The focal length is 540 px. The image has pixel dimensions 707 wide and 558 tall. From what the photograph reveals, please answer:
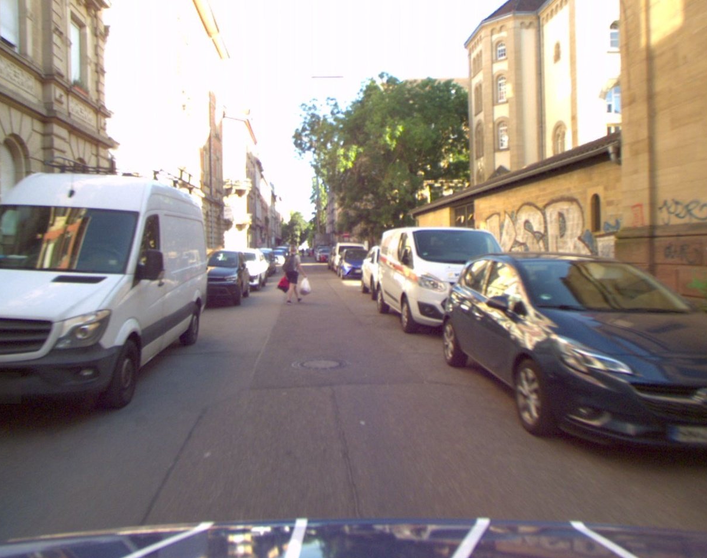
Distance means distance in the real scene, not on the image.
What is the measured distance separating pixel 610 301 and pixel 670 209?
4801mm

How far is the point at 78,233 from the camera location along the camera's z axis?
6.43 meters

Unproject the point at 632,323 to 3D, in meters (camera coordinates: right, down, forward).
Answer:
(2.28, 0.35, 4.74)

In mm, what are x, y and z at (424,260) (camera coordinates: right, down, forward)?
(1188, -346, 9662)

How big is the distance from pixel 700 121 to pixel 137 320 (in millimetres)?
8945

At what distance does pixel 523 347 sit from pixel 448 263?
192 inches

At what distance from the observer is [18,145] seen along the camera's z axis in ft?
33.6

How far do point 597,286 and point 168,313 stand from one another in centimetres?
503

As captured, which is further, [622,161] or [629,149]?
[622,161]

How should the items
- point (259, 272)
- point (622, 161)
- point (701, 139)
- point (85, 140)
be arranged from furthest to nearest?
point (259, 272)
point (85, 140)
point (622, 161)
point (701, 139)

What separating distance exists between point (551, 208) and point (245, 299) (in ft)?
31.5

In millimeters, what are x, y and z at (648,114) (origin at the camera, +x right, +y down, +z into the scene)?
(5174, -2961, 9992)

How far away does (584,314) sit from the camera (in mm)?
6058

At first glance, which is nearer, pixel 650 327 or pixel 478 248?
pixel 650 327

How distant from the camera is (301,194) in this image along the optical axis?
7509cm

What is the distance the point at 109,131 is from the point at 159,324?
11380 millimetres

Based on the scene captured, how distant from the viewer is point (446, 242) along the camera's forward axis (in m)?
12.3

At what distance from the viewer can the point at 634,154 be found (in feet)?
34.4

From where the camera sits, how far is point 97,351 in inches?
185

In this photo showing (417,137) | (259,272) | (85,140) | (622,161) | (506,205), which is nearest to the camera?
(622,161)

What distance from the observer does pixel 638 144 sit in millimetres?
10294

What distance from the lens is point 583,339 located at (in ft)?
14.3

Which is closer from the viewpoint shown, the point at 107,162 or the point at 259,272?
the point at 107,162
